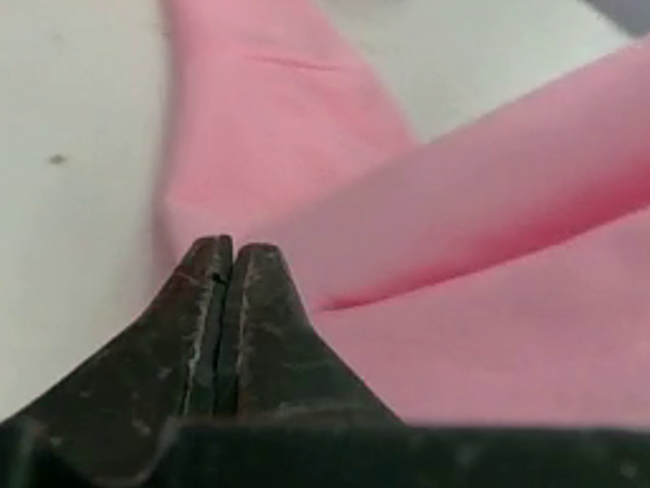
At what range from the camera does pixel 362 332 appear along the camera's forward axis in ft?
1.19

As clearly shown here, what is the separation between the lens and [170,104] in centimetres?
51.7

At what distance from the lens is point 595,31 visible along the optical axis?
75.9 centimetres

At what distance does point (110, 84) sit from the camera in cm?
50.3

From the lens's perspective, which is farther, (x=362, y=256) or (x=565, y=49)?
(x=565, y=49)

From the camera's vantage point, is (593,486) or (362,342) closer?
(593,486)

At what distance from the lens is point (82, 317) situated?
0.44m

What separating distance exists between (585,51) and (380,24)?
190 millimetres

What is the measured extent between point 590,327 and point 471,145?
0.07 meters

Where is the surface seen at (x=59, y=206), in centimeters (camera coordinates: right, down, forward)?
(-12.4, -1.8, 45.7)

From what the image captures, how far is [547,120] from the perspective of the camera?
0.31 meters

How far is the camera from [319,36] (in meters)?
0.60

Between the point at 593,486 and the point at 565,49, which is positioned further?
the point at 565,49

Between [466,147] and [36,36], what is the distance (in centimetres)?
26.4

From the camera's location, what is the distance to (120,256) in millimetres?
461

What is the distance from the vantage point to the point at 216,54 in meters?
0.55

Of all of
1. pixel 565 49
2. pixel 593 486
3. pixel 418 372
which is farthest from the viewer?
pixel 565 49

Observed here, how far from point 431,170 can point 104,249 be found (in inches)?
7.33

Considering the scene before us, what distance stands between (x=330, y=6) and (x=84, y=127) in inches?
8.02

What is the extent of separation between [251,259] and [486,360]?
0.726 feet

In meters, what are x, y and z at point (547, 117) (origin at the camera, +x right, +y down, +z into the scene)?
(0.069, -0.040, 0.311)

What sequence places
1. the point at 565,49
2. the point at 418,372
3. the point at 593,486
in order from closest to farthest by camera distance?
the point at 593,486 < the point at 418,372 < the point at 565,49

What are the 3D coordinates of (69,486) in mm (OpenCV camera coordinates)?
(-11, 10, 42)
